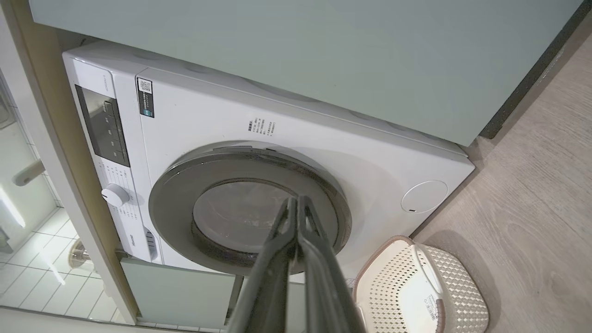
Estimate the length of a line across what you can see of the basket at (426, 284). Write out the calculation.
True size ≈ 29.5 cm
Opposite edges: (354, 284), (474, 284)
Size in pixels = 474 − 354 = 120 px
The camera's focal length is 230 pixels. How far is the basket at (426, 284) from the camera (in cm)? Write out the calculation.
Depth = focal length × true size / size in pixels = 230 × 29.5 / 120 = 56.5 cm
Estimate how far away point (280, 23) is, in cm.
31.7
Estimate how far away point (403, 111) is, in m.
0.41
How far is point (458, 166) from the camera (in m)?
0.49
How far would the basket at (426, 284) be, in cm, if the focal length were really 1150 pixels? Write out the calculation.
Depth = focal length × true size / size in pixels = 1150 × 29.5 / 120 = 282.7 cm
